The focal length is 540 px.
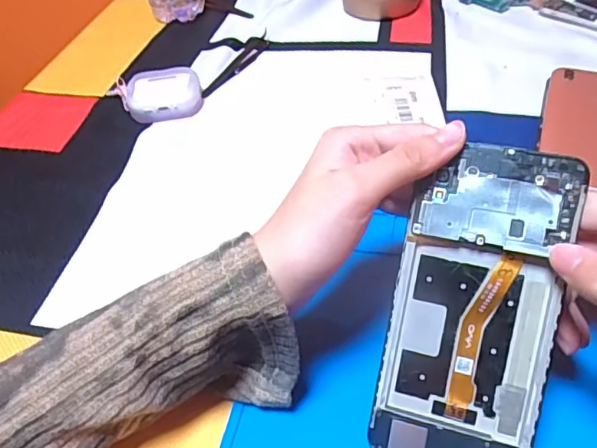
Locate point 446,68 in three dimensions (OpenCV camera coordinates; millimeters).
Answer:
(141, -148, 517)

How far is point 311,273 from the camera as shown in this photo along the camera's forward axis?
0.23m

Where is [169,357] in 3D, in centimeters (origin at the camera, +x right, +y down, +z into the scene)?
(-5.8, 6.0, 24.4)

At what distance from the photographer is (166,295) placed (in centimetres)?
23.7

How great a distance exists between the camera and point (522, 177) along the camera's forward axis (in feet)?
0.77

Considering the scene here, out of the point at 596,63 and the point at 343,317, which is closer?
the point at 343,317

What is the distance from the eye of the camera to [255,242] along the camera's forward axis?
242mm

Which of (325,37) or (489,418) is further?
(325,37)

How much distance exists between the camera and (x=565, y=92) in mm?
455

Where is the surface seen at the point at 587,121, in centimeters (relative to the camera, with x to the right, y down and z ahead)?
(22.7, -8.1, 42.7)

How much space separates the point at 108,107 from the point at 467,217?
38.6 centimetres

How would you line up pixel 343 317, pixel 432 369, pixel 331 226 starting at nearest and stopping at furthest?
1. pixel 331 226
2. pixel 432 369
3. pixel 343 317

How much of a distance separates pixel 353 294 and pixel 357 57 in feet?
0.99

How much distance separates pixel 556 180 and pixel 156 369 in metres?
0.19

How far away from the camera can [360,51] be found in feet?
1.84

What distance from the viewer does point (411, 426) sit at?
0.828ft

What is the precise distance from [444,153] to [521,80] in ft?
1.01

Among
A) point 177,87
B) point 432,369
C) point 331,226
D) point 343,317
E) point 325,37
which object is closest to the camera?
point 331,226

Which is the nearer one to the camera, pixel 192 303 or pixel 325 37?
pixel 192 303

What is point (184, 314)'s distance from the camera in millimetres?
237

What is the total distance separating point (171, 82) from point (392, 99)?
198 mm

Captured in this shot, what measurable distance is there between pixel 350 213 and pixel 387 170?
24 mm

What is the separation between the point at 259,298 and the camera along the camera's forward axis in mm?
234
